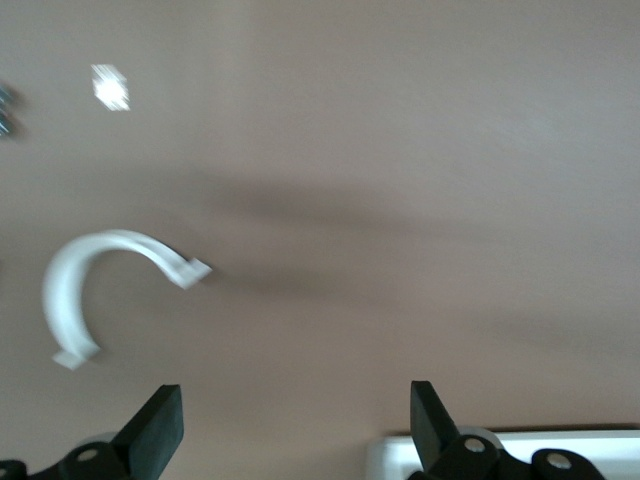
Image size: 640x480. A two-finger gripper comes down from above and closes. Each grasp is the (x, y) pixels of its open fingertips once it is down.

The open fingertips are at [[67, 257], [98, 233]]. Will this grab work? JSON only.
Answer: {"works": false, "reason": "too_narrow"}

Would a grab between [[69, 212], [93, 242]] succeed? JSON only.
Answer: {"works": false, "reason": "finger_hits_object"}

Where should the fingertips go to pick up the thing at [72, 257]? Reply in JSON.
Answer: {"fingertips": [[71, 234], [91, 260]]}

